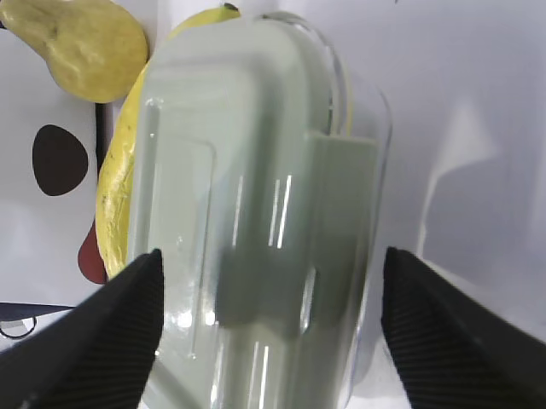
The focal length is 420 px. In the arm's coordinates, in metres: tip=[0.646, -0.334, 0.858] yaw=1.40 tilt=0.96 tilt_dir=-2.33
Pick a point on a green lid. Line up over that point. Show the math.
Green lid: at (256, 169)
Where the gripper would land: (270, 276)
Offset right in the picture ≈ 0.013 m (as if seen from straight overhead; perspective puts the point's pixel left of the landing spot)
Offset up in the picture ≈ 0.030 m
Picture right, in the arm's axes = (cos(yaw), sin(yaw)) = (cos(1.40), sin(1.40)) = (0.170, 0.985)
Picture up, in the arm's axes = (-sin(yaw), cos(yaw)) = (-0.985, 0.170)
Move = offset right · picture right + offset up · picture up = 0.013 · (0.170, 0.985) + 0.030 · (-0.985, 0.170) = (-0.027, 0.018) m
New position = tip + move = (0.646, -0.334) + (-0.027, 0.018) = (0.619, -0.316) m
Length of the move = √((-0.027)² + 0.018²) = 0.032 m
Already lined up (within 0.02 m)? 0.032 ≥ 0.02, so no
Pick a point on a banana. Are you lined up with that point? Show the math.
Banana: at (114, 187)
Where the gripper would land: (270, 276)
Offset right in the picture ≈ -0.156 m
Offset up in the picture ≈ 0.032 m
Picture right, in the arm's axes = (cos(yaw), sin(yaw)) = (cos(1.40), sin(1.40)) = (0.170, 0.985)
Picture up, in the arm's axes = (-sin(yaw), cos(yaw)) = (-0.985, 0.170)
Move = offset right · picture right + offset up · picture up = -0.156 · (0.170, 0.985) + 0.032 · (-0.985, 0.170) = (-0.058, -0.148) m
New position = tip + move = (0.646, -0.334) + (-0.058, -0.148) = (0.588, -0.482) m
Length of the move = √((-0.058)² + (-0.148)²) = 0.159 m
Lined up (within 0.02 m)? 0.159 ≥ 0.02, so no
